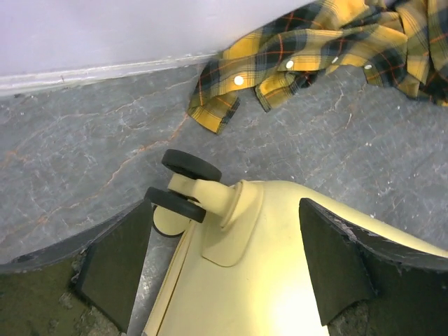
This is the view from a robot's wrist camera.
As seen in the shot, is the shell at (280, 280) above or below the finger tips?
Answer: Below.
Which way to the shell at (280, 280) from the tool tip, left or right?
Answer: Right.
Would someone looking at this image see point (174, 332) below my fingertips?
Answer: Yes.
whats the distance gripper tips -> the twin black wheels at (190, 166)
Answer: 8.3 centimeters.
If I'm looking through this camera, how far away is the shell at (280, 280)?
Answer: 18.0 centimeters.
